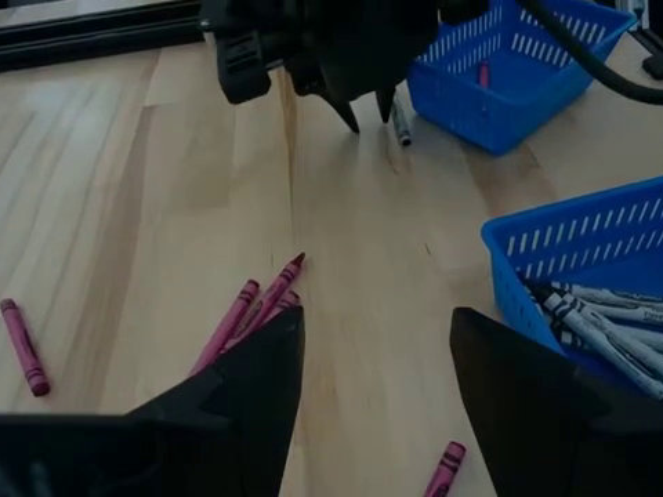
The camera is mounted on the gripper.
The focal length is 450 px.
Relative to the camera, is the point at [365, 111] nearer than the point at [598, 222]?
no
What distance separates the point at [97, 242] from the camera (inches)? Reply in plain English.
About 12.8 inches.
How far from the camera would you say the point at [22, 443] is (inches)? Reply in plain English.
Estimated at 1.4 inches.
Say the depth of the point at [531, 61]. I need it in inches. Reply in plain English.
It's 15.6 inches away.
Quick sanity check: the point at [412, 84] more than 21 inches out from the camera?
no
Based on this photo, what's the distance between the point at [412, 84] and the point at [598, 222] (inches)? Reply in plain English.
My estimate is 6.9 inches.
So how far away from us is the point at [223, 142] in this picture (inches)? Reply in plain English.
It's 15.0 inches away.
